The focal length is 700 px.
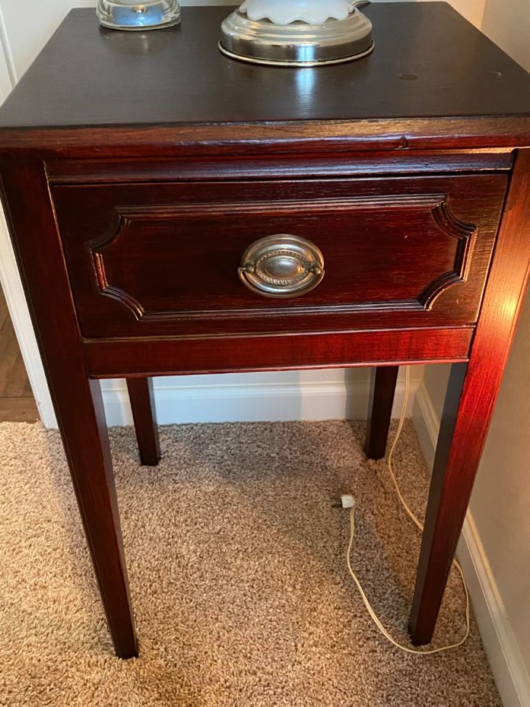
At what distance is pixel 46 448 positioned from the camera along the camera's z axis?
4.46 ft

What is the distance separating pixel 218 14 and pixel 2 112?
0.42m

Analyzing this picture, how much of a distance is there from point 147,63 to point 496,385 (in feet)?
1.61

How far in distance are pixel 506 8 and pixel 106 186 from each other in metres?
0.65

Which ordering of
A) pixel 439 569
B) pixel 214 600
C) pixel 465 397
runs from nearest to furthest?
pixel 465 397 → pixel 439 569 → pixel 214 600

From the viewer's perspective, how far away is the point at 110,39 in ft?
2.66

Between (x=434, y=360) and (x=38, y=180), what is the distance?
0.41m

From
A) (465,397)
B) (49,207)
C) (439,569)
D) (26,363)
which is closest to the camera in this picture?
(49,207)

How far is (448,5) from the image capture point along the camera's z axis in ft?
3.01

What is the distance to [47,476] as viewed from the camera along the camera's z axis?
130 cm

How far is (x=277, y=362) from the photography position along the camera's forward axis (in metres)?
0.70

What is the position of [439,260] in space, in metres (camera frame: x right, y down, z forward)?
(0.16, -0.09, 0.64)

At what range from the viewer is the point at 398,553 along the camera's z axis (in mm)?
1130

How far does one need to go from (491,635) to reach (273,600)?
324 millimetres

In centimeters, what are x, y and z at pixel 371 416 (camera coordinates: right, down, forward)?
(19, 11, 125)

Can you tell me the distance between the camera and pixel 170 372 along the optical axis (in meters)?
0.71

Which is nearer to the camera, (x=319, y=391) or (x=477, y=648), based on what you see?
(x=477, y=648)

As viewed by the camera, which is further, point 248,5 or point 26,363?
point 26,363

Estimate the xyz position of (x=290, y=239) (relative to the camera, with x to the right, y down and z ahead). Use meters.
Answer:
(0.02, -0.10, 0.61)

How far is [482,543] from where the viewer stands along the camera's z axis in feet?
3.46

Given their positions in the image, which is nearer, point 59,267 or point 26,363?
point 59,267

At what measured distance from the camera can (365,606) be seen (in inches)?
41.3

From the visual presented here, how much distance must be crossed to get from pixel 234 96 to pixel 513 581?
0.72 m
